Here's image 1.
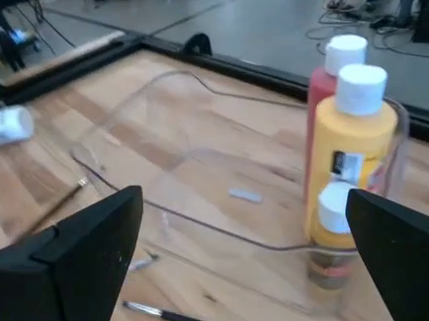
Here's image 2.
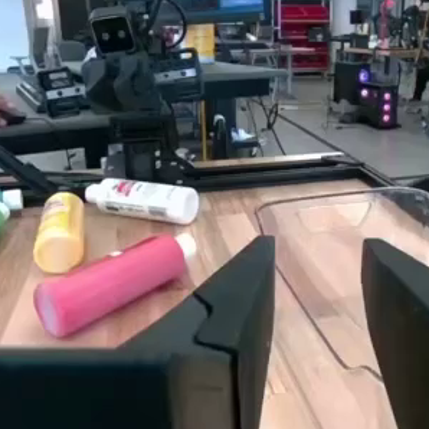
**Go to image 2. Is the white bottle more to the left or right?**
left

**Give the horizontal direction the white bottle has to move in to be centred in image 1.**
right

